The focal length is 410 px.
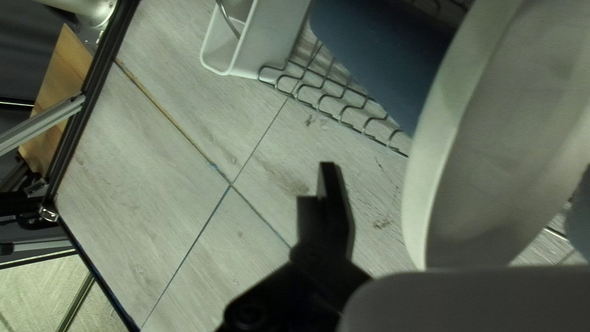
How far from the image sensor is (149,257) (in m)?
0.618

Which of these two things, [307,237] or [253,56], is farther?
[253,56]

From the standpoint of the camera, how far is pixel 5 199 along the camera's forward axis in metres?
0.660

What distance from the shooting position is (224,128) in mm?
533

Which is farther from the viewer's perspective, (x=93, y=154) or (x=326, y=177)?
(x=93, y=154)

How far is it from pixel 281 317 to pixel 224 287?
0.472m

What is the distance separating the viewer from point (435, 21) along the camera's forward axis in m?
0.320

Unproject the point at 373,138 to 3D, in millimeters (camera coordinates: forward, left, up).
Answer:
(408, -78, 27)

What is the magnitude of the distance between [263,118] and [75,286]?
2193 millimetres

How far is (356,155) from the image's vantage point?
442 millimetres

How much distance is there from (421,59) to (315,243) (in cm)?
23.1

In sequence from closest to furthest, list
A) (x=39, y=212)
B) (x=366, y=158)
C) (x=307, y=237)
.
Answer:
(x=307, y=237), (x=366, y=158), (x=39, y=212)

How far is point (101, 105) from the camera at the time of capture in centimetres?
66.1

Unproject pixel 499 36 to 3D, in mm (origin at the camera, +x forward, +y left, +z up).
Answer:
(155, -76, 48)

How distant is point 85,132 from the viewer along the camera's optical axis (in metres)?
0.687

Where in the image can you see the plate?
[527, 127]

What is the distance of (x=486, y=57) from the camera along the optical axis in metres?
0.158

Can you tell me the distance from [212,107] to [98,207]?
29.6 cm
